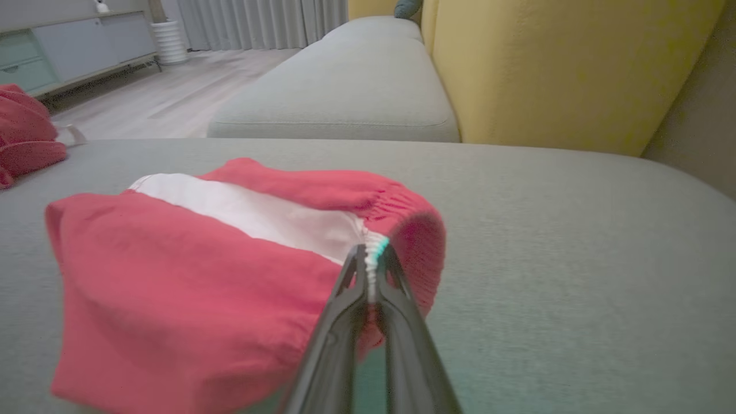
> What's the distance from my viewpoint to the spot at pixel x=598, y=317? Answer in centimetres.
Estimated at 18.1 centimetres.
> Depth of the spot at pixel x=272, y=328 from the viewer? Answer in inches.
Its depth is about 4.5 inches.
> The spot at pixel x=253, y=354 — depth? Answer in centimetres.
The camera is 11.3 centimetres from the spot at pixel x=253, y=354.
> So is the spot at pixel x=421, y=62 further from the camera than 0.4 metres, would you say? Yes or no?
yes
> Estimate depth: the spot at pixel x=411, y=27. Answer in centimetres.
I'd say 174.3 centimetres.
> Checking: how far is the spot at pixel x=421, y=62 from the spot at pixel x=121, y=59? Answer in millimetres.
roughly 2630 millimetres
